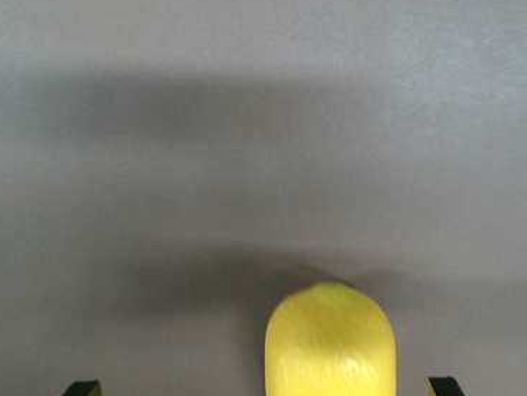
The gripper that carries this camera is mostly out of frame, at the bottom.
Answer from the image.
* **the lemon L/R of the jaws:** right
* **remaining TCP advance to the lemon (m):** 0.06
